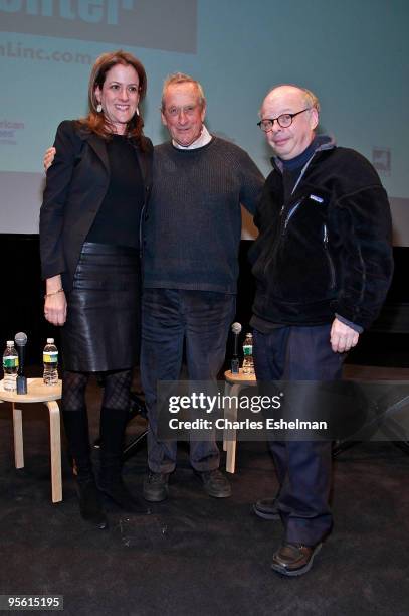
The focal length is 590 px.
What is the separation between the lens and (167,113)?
2.10m

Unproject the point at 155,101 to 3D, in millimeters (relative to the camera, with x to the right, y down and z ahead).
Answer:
(-321, -1347, 3836)

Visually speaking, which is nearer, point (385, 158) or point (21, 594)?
point (21, 594)

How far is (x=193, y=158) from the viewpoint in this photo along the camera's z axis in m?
2.15

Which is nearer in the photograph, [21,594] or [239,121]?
[21,594]

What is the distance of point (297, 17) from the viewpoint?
399cm

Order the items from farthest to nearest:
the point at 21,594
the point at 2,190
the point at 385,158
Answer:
the point at 385,158 → the point at 2,190 → the point at 21,594

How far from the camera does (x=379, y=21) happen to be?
13.6 feet

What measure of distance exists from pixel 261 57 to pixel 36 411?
108 inches

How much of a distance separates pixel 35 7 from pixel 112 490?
2.92m

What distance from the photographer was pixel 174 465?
7.49 feet

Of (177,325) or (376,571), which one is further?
(177,325)

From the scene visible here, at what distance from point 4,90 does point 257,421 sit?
98.4 inches

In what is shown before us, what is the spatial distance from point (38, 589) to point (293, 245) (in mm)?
1183

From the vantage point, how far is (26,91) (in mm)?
3645

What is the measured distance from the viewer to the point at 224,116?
13.1ft

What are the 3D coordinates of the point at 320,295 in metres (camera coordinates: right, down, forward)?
(0.33, -0.04, 1.68)

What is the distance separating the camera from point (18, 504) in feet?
7.09

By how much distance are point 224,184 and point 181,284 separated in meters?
0.39

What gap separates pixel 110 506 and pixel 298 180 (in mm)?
1301

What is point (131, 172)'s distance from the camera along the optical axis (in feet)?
6.56

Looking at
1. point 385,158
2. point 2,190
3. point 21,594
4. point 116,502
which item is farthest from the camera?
point 385,158

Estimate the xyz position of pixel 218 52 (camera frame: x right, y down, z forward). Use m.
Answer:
(0.09, -1.69, 3.89)
